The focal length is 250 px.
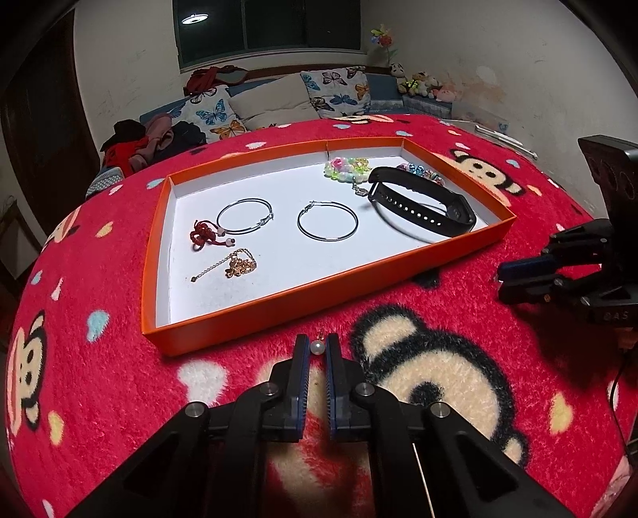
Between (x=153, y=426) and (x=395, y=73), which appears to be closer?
(x=153, y=426)

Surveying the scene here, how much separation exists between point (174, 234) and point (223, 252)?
63mm

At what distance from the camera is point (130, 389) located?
0.347ft

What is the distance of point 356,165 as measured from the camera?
0.795ft

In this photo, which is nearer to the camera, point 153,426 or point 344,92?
point 153,426

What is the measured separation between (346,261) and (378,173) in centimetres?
8.5

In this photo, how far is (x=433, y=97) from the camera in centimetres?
154.8

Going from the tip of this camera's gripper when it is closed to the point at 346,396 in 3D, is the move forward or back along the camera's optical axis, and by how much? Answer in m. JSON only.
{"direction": "back", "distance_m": 0.052}

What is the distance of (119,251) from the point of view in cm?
18.7

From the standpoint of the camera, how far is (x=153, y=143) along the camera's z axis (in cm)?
97.9

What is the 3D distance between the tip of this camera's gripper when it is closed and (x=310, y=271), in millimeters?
51

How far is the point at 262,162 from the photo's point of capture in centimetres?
24.0

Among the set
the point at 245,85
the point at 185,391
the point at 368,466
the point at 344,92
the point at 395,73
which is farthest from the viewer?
the point at 395,73

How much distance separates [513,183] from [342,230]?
1.039 ft

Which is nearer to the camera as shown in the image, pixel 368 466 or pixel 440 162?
pixel 368 466

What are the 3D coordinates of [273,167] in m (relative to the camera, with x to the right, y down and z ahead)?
(-0.051, -0.121, 0.247)

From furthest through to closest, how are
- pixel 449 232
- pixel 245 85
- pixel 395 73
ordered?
pixel 395 73 → pixel 245 85 → pixel 449 232

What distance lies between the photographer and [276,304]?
0.394 ft

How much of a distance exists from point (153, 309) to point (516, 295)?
0.239m

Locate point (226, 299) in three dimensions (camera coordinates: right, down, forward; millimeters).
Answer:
(-59, 14, 147)

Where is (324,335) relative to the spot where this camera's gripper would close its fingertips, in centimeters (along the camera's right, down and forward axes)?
(0.3, -0.2, 0.4)

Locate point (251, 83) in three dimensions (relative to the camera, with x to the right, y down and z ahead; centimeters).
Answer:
(-49.0, -138.3, 129.6)

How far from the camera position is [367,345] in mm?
129

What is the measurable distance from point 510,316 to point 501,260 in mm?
64

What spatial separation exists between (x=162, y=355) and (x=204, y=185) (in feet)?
0.603

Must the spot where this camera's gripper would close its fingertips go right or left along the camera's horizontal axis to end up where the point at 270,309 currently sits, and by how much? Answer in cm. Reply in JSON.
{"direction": "left", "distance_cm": 2.4}

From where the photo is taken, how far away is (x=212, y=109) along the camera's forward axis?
121.3 cm
